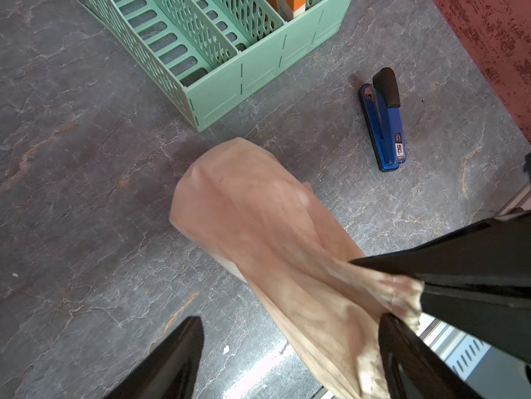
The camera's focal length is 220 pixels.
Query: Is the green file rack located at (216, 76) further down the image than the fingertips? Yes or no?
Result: No.
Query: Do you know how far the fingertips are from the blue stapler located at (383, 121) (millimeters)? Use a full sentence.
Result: Right now, the blue stapler located at (383, 121) is 360 millimeters from the gripper tips.
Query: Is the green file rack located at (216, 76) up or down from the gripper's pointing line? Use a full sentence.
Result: For pointing at the green file rack located at (216, 76), the required vertical shift in the gripper's frame is up.
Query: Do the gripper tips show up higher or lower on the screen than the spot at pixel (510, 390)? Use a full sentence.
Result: The gripper tips are higher in the photo.
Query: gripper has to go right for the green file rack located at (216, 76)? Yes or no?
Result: no
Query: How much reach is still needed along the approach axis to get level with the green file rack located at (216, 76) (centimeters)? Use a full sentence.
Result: The approach-axis offset between the TCP and the green file rack located at (216, 76) is 23.9 centimeters.
